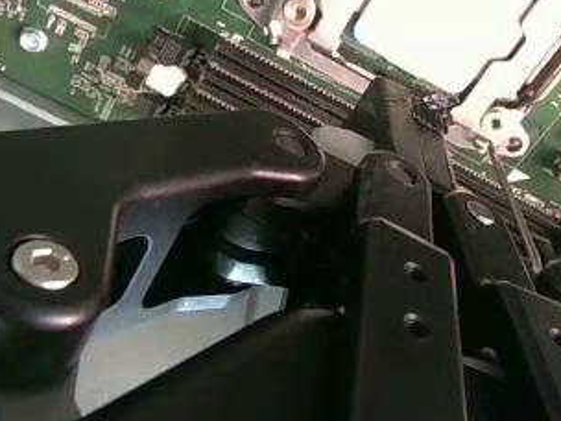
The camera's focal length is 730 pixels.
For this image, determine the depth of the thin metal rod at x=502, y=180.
Maybe 21 centimeters.

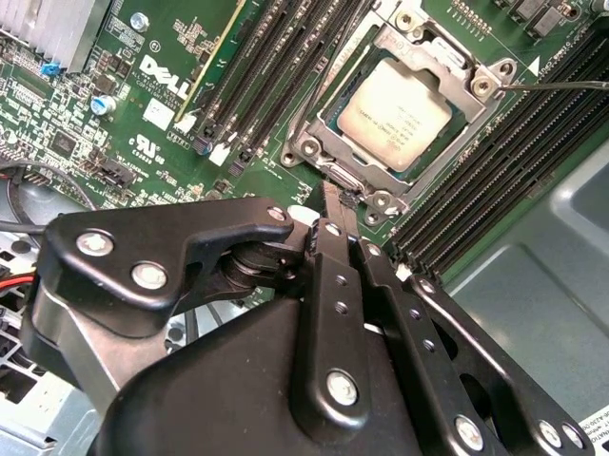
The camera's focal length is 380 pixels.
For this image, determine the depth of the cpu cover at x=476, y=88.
Maybe 17 centimeters.

